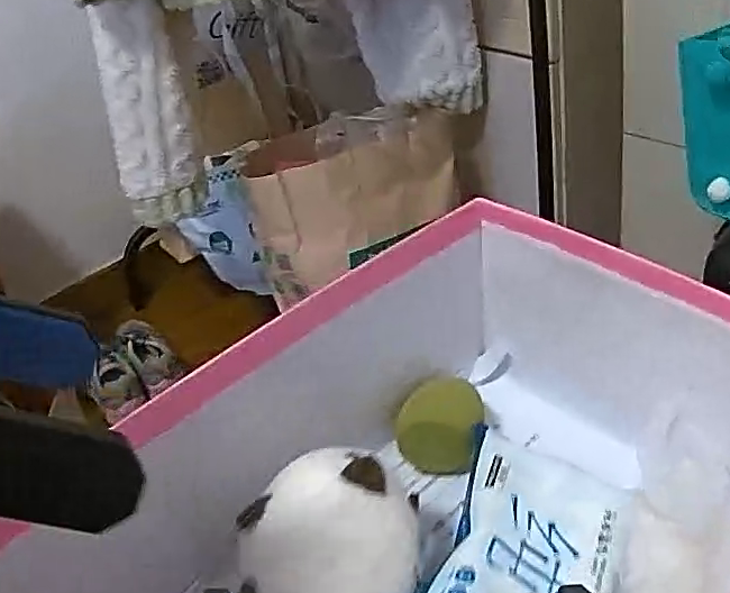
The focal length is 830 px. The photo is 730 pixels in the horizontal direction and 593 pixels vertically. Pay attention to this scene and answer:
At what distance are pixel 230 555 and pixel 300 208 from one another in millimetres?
898

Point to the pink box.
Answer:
[624,265]

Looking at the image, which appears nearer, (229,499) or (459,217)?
(229,499)

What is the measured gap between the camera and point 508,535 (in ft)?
1.072

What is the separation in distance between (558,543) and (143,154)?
2.969 ft

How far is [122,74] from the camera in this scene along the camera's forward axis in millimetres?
1042

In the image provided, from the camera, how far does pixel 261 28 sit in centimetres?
158.6

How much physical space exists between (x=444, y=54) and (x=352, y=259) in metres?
0.352

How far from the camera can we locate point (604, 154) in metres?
1.306

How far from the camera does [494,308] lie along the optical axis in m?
0.427

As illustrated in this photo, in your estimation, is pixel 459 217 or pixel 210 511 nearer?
pixel 210 511

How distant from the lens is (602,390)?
0.392 m

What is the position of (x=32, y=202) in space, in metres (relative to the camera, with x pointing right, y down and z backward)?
(-0.662, -0.202, -1.583)

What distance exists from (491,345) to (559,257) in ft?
0.274

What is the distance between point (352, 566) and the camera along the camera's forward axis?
29.4cm

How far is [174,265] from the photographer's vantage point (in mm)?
1838

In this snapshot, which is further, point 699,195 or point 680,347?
point 699,195

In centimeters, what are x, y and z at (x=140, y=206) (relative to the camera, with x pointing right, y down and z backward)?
(-31.0, -13.1, -113.8)
